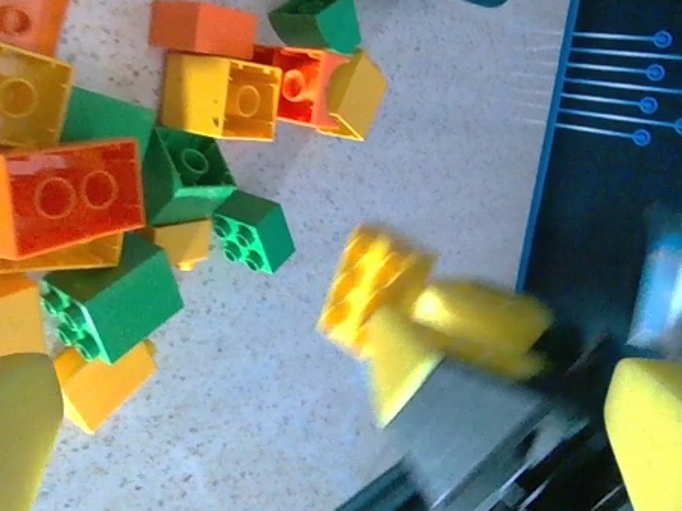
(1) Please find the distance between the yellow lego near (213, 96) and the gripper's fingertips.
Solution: 16 centimetres
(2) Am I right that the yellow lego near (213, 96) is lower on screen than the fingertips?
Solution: no
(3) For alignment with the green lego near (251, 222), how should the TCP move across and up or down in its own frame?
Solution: left by 4 centimetres, down by 8 centimetres
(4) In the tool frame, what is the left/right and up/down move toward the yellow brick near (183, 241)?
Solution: left by 7 centimetres, down by 8 centimetres
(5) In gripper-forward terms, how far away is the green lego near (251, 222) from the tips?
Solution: 17 centimetres
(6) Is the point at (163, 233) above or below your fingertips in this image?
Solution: above
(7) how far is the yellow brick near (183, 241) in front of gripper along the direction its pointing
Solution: 15 centimetres
